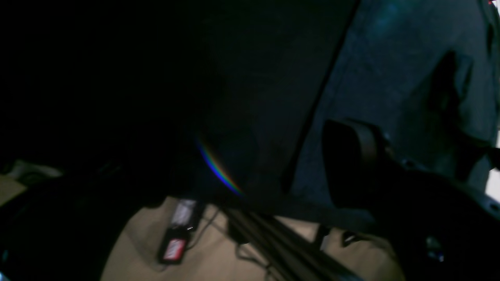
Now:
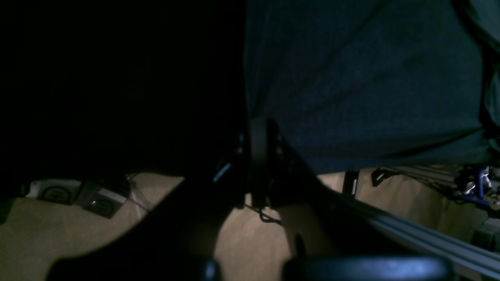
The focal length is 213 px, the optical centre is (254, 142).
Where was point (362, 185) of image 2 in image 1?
[331, 243]
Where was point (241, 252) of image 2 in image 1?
out of view
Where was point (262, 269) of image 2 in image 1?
out of view
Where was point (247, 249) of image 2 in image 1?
out of view
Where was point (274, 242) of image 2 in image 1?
out of view
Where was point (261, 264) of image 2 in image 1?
out of view
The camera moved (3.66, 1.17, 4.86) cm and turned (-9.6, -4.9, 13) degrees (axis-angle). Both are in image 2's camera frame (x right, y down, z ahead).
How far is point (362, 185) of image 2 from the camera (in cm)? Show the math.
Same point in image 1: (331, 243)
Lens distortion: small
With the camera's turn undone = (331, 243) rotated by (9.6, 4.9, -13) degrees = (364, 184)
Shift in x = 364 - 362 = 2 px, too small to triangulate
Estimated depth ≈ 156.9 cm
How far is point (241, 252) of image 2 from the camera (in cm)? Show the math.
Same point in image 1: out of view, so can't triangulate
Estimated depth ≈ 103.6 cm
